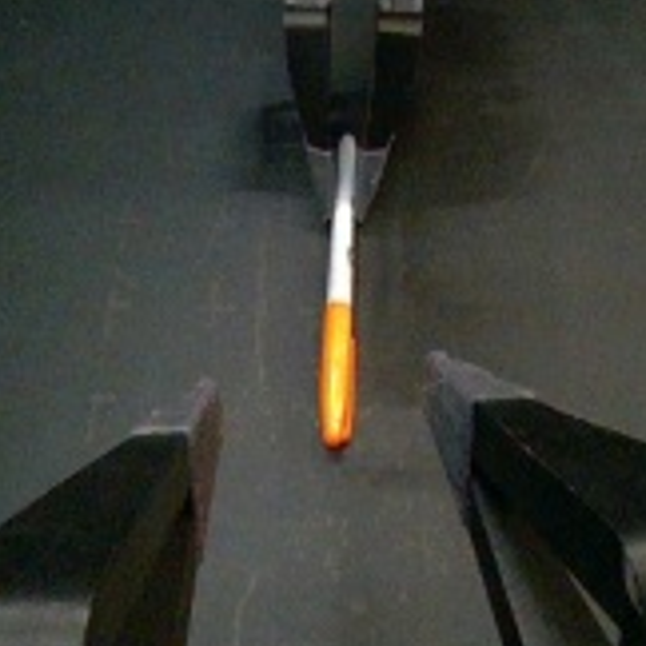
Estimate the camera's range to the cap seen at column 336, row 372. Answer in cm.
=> 27.7 centimetres from the camera.
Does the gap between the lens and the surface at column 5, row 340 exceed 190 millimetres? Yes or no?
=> Yes.
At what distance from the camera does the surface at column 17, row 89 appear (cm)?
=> The camera is 38.4 centimetres from the surface at column 17, row 89.
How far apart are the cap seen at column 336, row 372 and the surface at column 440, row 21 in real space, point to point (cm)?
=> It comes to 21.1 centimetres.
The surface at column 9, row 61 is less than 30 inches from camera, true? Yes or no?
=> Yes.
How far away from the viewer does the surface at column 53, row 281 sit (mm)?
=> 322 millimetres.
